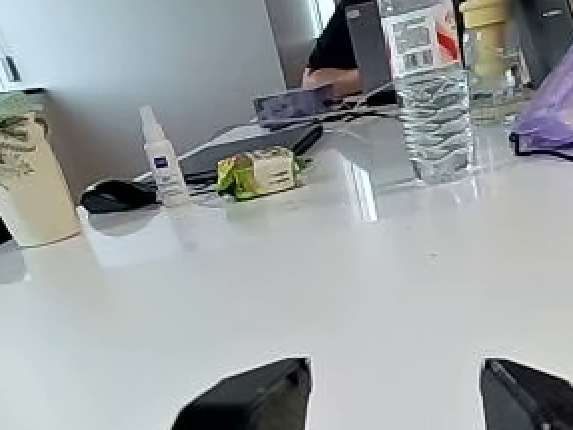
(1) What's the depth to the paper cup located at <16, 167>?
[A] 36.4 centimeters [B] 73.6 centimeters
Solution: B
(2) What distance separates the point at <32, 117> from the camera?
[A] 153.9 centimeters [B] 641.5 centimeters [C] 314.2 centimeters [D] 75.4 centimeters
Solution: D
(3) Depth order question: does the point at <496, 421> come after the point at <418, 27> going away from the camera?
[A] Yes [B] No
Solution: B
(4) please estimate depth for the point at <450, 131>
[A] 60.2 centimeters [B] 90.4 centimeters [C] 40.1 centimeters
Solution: A
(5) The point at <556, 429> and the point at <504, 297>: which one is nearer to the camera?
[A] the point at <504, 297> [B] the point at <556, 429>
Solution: B
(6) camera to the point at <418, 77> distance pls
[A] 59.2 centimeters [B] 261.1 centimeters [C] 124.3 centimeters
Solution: A
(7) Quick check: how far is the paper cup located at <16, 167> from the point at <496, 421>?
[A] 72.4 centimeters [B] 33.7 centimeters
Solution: A
